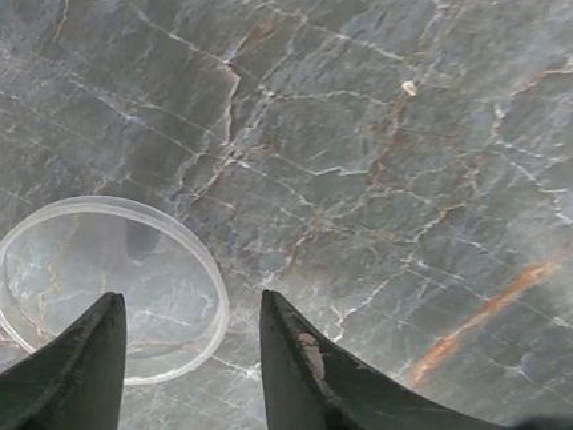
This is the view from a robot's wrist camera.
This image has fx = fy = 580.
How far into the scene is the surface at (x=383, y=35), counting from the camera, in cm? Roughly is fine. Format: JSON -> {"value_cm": 12}
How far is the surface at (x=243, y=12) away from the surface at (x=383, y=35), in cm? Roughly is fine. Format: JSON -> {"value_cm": 3}
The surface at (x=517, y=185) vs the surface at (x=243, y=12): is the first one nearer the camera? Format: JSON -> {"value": false}
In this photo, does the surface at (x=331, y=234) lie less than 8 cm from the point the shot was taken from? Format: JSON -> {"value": false}
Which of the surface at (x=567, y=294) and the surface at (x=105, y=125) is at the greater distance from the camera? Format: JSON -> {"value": "surface at (x=567, y=294)"}
